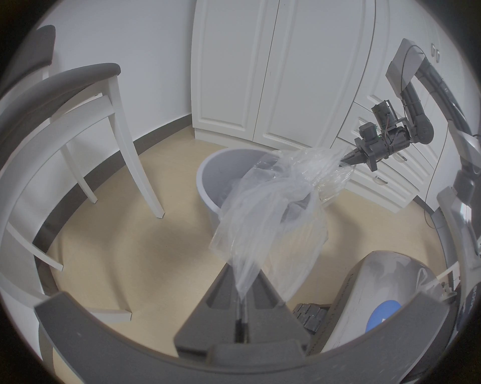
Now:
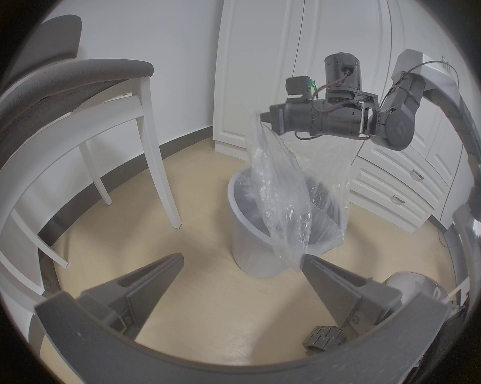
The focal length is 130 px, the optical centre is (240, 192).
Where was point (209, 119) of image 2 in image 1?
[187, 107]
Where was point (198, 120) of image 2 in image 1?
[176, 109]
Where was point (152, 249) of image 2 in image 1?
[139, 240]
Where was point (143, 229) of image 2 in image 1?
[129, 222]
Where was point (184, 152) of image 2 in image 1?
[164, 142]
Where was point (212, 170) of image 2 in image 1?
[192, 158]
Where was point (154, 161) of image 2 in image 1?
[130, 157]
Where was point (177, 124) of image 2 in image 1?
[155, 115]
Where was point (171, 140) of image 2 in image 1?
[151, 131]
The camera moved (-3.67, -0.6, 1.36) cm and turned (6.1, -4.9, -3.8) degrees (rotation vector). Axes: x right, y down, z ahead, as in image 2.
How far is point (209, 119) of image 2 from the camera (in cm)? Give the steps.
Same point in image 1: (187, 107)
Lens distortion: too large to triangulate
Depth by eye ≈ 97.4 cm
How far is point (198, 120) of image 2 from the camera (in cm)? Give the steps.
Same point in image 1: (176, 109)
Lens distortion: too large to triangulate
Depth by eye ≈ 86.7 cm
